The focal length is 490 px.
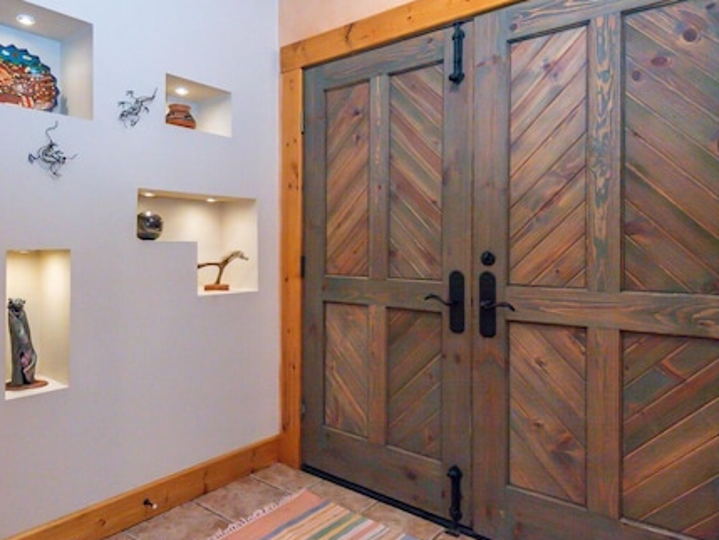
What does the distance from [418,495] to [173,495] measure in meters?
1.17

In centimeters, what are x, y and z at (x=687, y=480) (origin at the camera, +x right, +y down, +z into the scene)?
(111, 72, 177)

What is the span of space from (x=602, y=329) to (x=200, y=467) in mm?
1942

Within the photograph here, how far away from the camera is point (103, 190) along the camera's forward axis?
2.01 meters

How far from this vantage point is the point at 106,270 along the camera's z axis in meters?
2.04

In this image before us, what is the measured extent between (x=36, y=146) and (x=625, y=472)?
2.52 metres

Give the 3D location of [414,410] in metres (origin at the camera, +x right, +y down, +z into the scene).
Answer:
(0.26, 0.67, 2.39)

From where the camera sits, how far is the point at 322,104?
8.70ft

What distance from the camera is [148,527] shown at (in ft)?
7.05

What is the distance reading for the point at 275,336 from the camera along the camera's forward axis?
2.86 m

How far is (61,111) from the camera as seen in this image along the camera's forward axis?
2093 millimetres

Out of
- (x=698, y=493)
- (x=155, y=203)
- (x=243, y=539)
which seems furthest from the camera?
(x=155, y=203)

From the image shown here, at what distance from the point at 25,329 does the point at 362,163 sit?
5.55 feet

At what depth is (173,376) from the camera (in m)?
2.32

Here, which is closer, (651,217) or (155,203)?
(651,217)

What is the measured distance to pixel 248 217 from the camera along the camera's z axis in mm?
2760

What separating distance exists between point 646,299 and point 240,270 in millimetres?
1978

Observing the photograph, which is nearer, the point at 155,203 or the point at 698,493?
the point at 698,493

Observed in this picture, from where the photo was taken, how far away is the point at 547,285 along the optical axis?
6.61 feet

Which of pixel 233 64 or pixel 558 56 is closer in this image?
pixel 558 56

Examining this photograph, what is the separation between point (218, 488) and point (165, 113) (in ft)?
6.22

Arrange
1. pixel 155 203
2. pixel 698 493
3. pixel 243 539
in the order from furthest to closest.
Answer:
1. pixel 155 203
2. pixel 243 539
3. pixel 698 493

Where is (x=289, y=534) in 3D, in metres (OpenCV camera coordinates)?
(-0.32, 1.15, 2.15)
